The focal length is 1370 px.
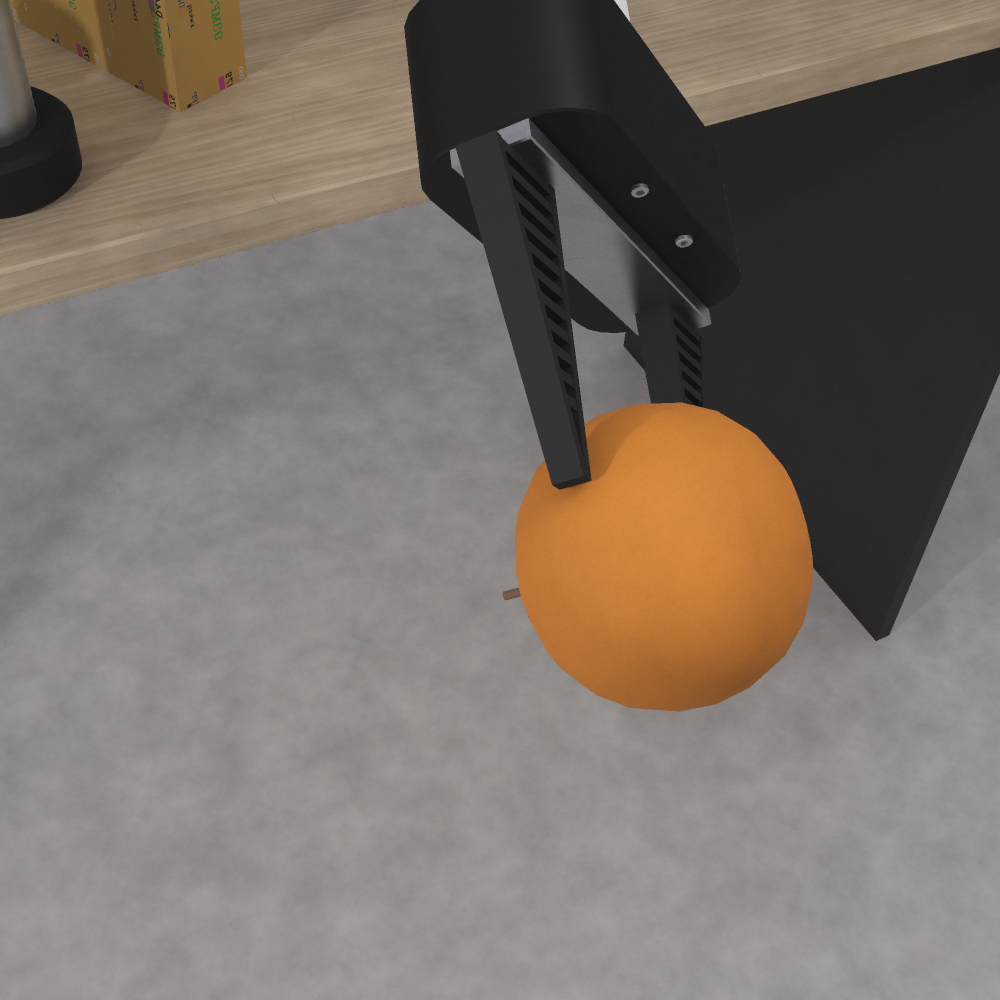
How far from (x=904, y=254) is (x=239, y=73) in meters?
0.745

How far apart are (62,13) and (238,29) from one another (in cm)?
11.8

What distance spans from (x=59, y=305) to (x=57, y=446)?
28.6 centimetres

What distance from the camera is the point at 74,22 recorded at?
0.864m

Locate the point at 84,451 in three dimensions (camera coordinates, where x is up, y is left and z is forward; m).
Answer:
(0.063, 0.537, 1.770)

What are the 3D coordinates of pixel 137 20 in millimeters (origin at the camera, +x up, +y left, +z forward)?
(287, 217, 819)

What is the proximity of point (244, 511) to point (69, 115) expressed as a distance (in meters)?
0.964

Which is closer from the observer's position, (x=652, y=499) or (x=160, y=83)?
(x=652, y=499)

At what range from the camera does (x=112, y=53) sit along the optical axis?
0.856 m

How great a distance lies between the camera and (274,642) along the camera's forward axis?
1579 millimetres

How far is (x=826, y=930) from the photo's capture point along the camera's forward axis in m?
1.371

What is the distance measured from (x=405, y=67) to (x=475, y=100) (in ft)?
1.902

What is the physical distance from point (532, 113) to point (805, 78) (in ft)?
2.138

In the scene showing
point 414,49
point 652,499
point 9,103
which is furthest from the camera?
point 9,103

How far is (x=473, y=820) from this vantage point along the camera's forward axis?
4.713ft

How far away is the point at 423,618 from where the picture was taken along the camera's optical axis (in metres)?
1.612

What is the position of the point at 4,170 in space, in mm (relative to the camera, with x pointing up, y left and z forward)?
(179, 269, 743)

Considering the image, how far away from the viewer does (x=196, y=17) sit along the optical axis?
0.816m

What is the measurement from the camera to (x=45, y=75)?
86.7 cm

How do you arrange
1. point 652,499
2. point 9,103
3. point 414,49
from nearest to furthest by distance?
1. point 652,499
2. point 414,49
3. point 9,103

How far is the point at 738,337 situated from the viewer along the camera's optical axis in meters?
1.674
